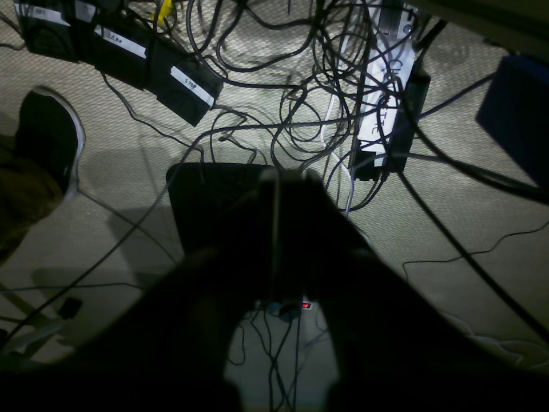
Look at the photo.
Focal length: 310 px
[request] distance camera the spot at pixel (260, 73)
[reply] around 68.3 cm
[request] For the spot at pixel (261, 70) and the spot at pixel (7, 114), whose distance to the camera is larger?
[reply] the spot at pixel (7, 114)
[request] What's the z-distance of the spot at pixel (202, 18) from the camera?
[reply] around 62.9 cm
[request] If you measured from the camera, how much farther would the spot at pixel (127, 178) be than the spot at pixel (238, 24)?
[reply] around 25.8 cm
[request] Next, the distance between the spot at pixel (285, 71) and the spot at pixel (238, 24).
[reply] around 12.9 cm
